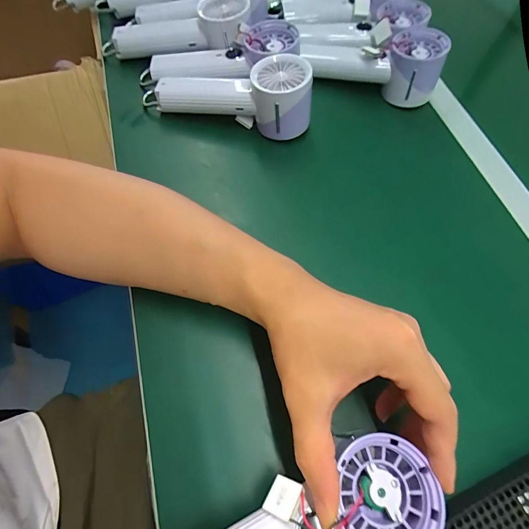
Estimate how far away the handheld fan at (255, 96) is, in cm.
35.9
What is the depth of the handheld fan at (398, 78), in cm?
39.3
